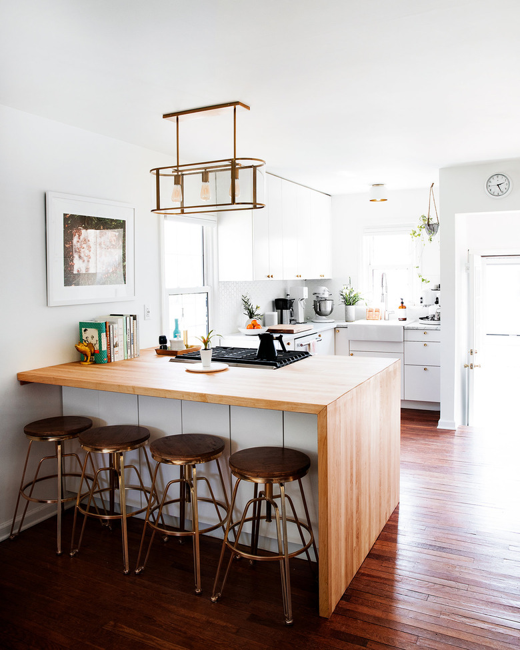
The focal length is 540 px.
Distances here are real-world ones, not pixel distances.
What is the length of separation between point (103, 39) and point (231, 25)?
0.56 m

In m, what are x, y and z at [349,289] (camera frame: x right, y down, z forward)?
(1.14, -0.45, 6.91)

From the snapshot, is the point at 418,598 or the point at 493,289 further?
the point at 493,289

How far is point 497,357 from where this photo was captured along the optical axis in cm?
791

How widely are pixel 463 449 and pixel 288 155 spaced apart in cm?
288

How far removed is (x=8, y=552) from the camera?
297 centimetres

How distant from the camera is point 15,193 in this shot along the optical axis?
314 cm

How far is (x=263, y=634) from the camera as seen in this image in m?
2.24

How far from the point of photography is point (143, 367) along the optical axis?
3393 millimetres

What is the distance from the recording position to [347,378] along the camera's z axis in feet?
9.44

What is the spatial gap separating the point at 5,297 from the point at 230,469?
1618mm

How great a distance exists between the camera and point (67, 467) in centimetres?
358

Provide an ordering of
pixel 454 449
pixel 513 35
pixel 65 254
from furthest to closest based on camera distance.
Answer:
pixel 454 449, pixel 65 254, pixel 513 35

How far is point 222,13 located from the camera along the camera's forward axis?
6.68 ft

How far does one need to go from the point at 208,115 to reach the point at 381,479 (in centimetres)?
239

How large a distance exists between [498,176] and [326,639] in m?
4.12

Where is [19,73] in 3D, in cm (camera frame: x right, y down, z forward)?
(-116, -121, 260)

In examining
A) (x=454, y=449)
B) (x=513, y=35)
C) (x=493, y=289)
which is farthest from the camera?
(x=493, y=289)

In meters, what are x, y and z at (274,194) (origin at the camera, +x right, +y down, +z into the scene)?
(0.14, -1.28, 5.29)

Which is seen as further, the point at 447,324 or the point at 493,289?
the point at 493,289

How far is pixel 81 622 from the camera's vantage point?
2.34 meters

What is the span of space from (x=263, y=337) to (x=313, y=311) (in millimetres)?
3818
